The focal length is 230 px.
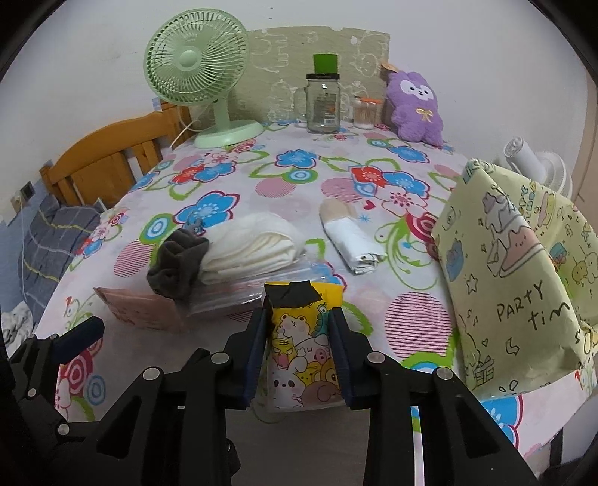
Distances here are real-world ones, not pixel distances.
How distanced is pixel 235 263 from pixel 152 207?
0.223 meters

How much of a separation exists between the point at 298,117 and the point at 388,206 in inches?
17.82

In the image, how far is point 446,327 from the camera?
0.474 feet

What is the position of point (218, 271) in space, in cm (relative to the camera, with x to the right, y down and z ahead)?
(-5.5, 1.0, 15.3)

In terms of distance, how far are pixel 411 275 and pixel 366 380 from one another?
0.448 feet

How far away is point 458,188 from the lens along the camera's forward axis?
0.469 ft

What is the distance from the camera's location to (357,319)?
158 mm

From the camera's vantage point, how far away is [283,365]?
104 mm

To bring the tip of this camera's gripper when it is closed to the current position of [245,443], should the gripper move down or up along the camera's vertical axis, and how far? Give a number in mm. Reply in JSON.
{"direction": "down", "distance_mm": 75}

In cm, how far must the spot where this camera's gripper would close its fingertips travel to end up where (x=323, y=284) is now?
2.6

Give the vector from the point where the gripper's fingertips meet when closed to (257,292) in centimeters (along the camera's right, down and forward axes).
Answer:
(-2.9, -1.1, 2.9)

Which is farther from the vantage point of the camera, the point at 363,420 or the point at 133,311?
the point at 133,311

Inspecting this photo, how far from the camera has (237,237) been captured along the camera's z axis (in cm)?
16.7

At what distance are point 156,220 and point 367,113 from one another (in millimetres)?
504

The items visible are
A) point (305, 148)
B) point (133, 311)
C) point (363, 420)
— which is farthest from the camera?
point (305, 148)

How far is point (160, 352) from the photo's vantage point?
14.2 cm

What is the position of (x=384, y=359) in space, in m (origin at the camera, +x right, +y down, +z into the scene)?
(0.033, 0.038, 0.076)

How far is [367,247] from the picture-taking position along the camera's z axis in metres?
0.179

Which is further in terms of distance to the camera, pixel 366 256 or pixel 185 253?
pixel 366 256

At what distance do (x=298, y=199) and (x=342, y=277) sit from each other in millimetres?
122

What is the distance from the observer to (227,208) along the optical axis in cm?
26.4

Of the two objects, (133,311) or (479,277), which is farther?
(133,311)

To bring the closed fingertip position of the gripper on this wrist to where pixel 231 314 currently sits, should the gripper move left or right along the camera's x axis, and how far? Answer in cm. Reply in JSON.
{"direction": "left", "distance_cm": 5.1}

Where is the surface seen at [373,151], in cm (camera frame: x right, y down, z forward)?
(14.0, -19.2, 37.6)

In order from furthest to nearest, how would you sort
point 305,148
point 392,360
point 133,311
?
point 305,148, point 133,311, point 392,360

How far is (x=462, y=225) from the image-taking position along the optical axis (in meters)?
0.140

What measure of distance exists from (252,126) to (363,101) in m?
0.265
